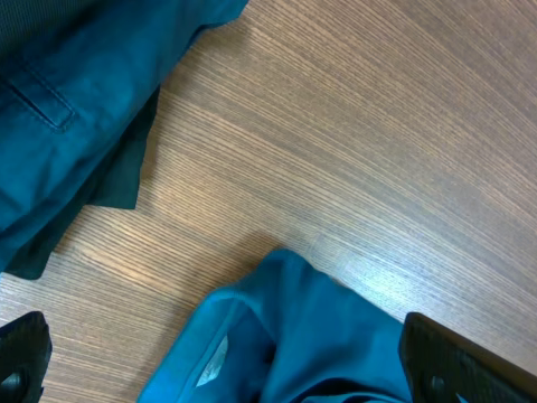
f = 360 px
Camera view: the blue fabric at <29, 132> left or right of the gripper?
Answer:
left
Along the gripper's pointing direction, how far is the fingertip plane from the blue fabric at <29, 132>?
Answer:
9.4 cm
